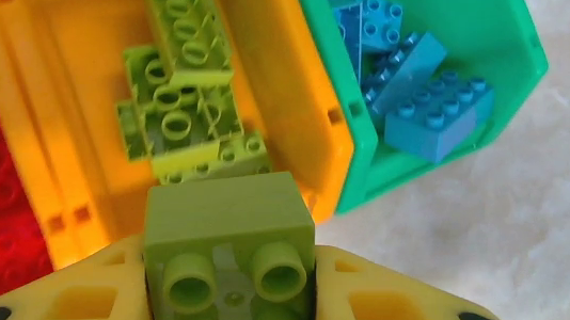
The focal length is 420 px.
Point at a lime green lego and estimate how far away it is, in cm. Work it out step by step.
Position in the image: (227, 226)
Endpoints: (145, 276), (315, 264)
Span in the image = sqrt((315 - 145)^2 + (276 - 264)^2) = 170 px
True span ≈ 3.2 cm
Distance = focal length * true span / span in the image = 420 * 3.2 / 170 = 7.9 cm
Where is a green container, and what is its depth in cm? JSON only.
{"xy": [494, 14], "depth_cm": 22.1}
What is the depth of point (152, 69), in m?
0.208
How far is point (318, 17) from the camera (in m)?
0.187
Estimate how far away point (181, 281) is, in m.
0.078
